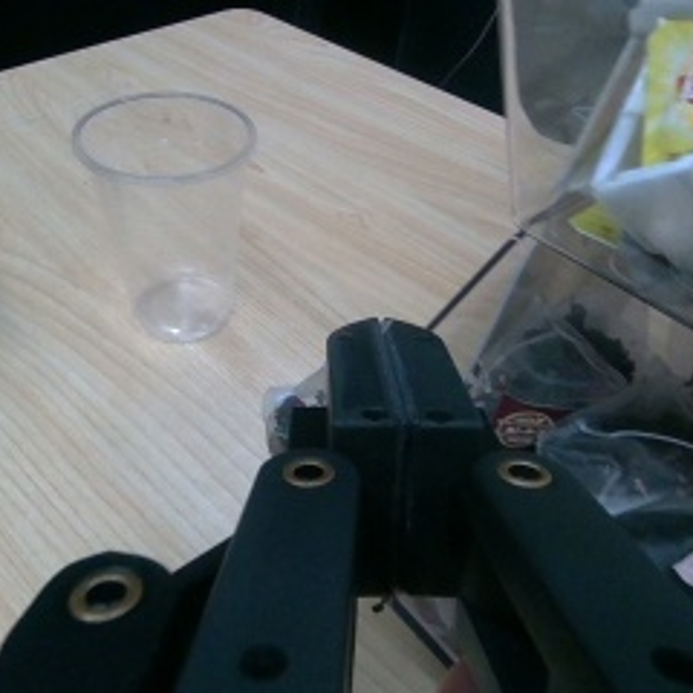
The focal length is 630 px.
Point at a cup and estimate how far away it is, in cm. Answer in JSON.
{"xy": [163, 142], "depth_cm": 28.1}
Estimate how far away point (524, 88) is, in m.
0.114
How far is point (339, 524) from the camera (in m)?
0.066
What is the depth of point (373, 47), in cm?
154.4
